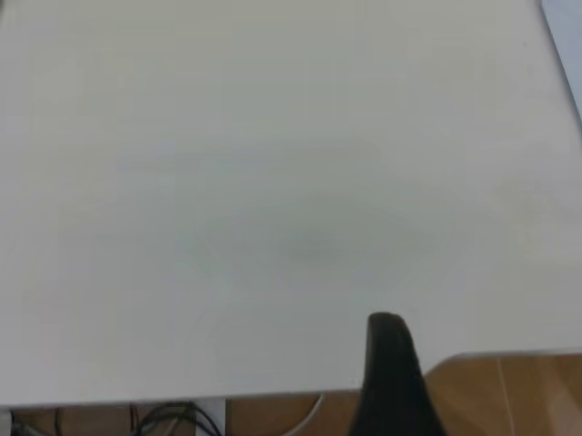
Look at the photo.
Need the camera-distance difference: pixel column 65, row 32 minus pixel column 365, row 250. -> 10.8 cm.
What depth does the camera see pixel column 543, row 282 at? -> 47.4 cm.
How much distance lies between pixel column 231, row 78 and pixel column 415, row 41, point to point? -> 19.6 cm.
From the camera, how far is pixel column 26, row 226? -> 49.4 cm.
What is the true 3D distance from pixel column 26, row 226 to pixel column 65, row 115? -> 12.1 cm.
Is pixel column 231, row 78 nearer than 25 cm to the camera or not? -> No.
Give me the range from the camera to pixel column 65, row 115. -> 54.7 cm.
